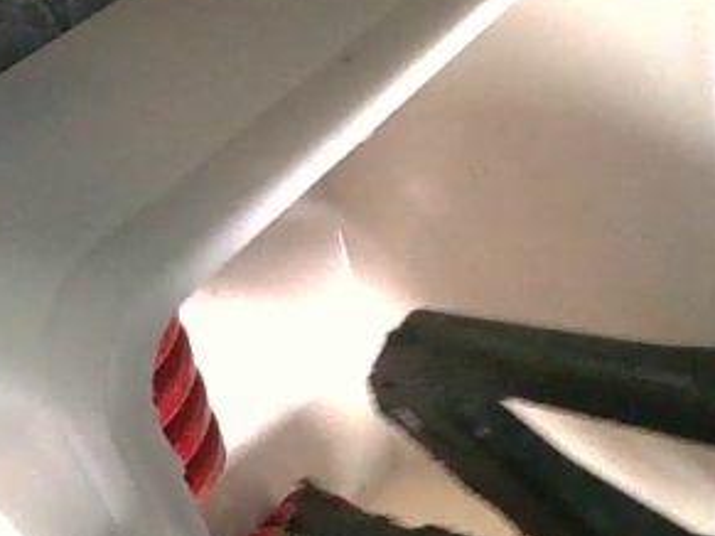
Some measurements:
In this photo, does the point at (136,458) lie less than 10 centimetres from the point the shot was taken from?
yes
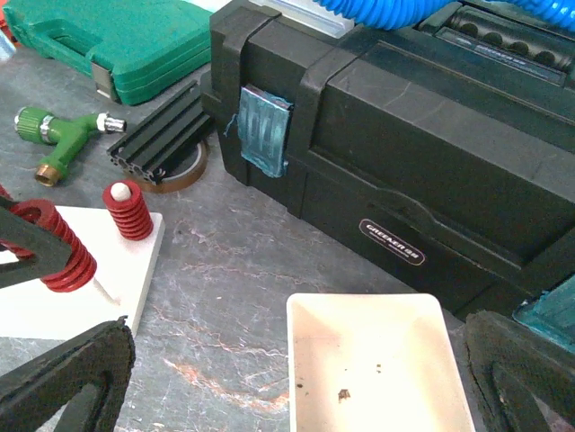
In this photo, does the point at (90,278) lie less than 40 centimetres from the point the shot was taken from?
yes
